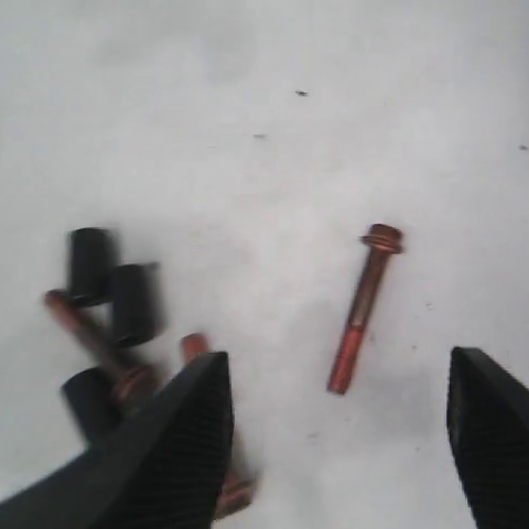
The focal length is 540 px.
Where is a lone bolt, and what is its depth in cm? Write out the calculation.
Position in the image: (365, 308)
Edge pixels: (347, 391), (386, 226)
Span in pixels = √((386 - 347)² + (391 - 226)²) = 170 px
Actual span ≈ 8.2 cm
Distance = focal length · actual span / span in pixels = 540 · 8.2 / 170 = 26.0 cm
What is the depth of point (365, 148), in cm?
29.7
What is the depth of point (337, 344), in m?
0.262
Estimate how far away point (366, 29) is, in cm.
32.5
